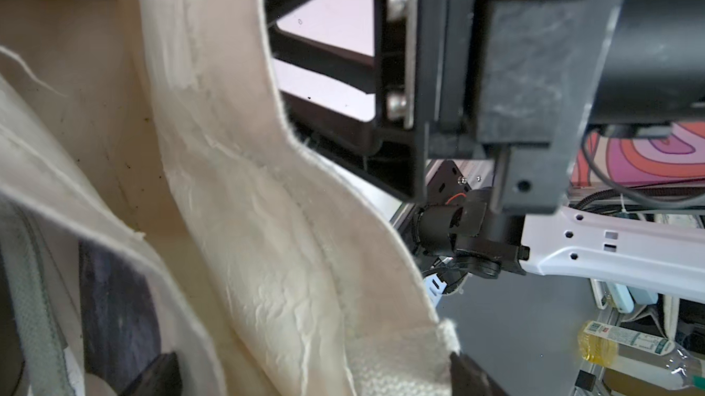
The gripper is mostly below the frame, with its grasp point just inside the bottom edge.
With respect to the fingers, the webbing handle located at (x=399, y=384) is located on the right.
